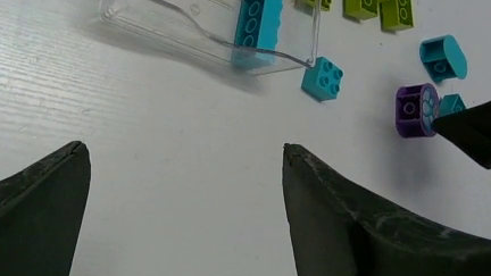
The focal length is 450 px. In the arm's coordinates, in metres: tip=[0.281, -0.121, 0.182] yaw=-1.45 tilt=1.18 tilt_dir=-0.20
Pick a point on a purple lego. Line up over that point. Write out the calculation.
Purple lego: pixel (417, 101)
Where the gripper would land: (32, 167)
Gap right in the image ≈ 0.417 m
Gap up in the image ≈ 0.085 m
Image right, in the arm's axes = (cos(yaw), sin(yaw)) = (cos(-1.45), sin(-1.45)) = (0.121, -0.993)
Image up, in the arm's axes = (-sin(yaw), cos(yaw)) = (0.993, 0.121)
Move = gap right × image right + gap up × image up = 0.417 × (0.121, -0.993) + 0.085 × (0.993, 0.121) = (0.135, -0.404) m
New position = tip + move = (0.281, -0.121) + (0.135, -0.404) = (0.416, -0.525) m
Length of the move = √(0.135² + (-0.404)²) = 0.426 m
Lined up already (within 0.02 m)? 0.426 ≥ 0.02, so no
